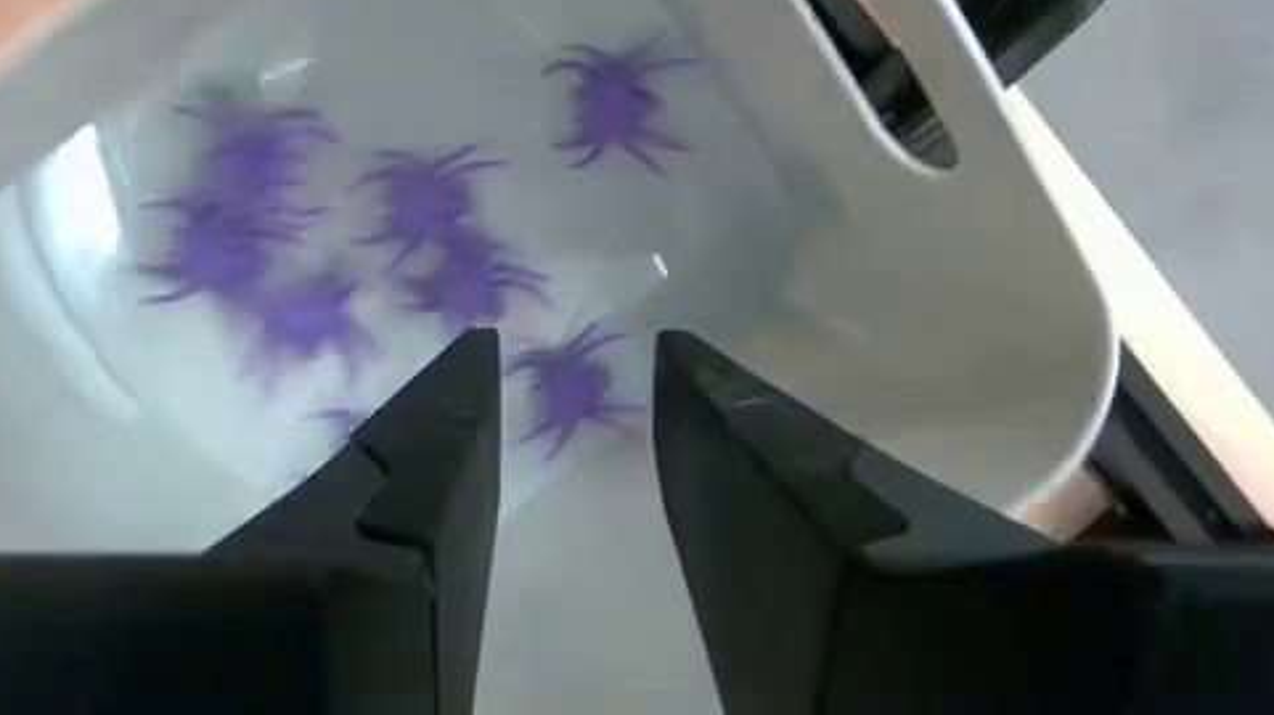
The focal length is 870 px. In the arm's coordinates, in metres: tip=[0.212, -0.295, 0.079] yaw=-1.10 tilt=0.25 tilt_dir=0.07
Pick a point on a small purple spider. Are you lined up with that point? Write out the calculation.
Small purple spider: pixel (427, 184)
Spot straight below the gripper: (526, 273)
Gap right in the image ≈ -0.020 m
Gap up in the image ≈ 0.019 m
Image right, in the arm's axes = (cos(yaw), sin(yaw)) = (cos(-1.10), sin(-1.10)) = (0.454, -0.891)
Image up, in the arm's axes = (-sin(yaw), cos(yaw)) = (0.891, 0.454)
Move = gap right * image right + gap up * image up = -0.020 * (0.454, -0.891) + 0.019 * (0.891, 0.454) = (0.008, 0.026) m
Goal = tip + move = (0.212, -0.295) + (0.008, 0.026) = (0.220, -0.269) m
Distance to move = sqrt(0.008^2 + 0.026^2) = 0.027 m
Lined up (within 0.02 m)? 0.027 >= 0.02, so no
